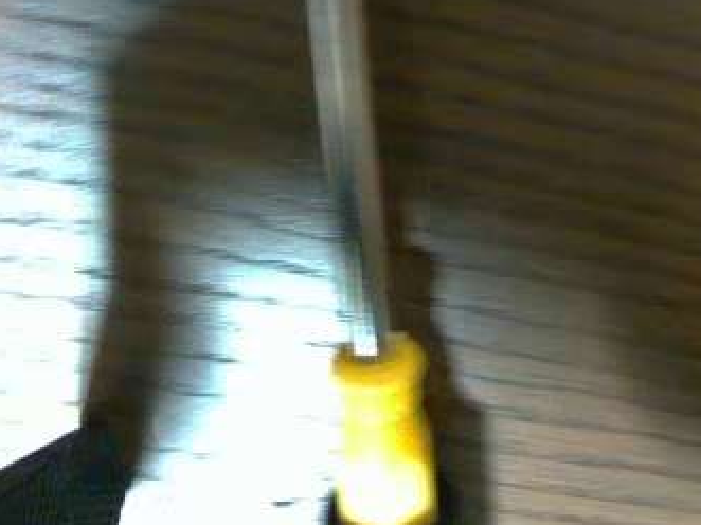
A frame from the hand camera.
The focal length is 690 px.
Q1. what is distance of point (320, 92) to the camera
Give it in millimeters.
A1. 74 mm

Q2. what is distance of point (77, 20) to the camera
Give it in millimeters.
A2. 74 mm

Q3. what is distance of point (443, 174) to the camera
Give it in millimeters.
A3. 77 mm

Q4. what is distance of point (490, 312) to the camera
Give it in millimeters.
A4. 85 mm

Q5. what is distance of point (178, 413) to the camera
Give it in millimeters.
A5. 98 mm

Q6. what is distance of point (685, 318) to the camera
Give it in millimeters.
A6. 82 mm

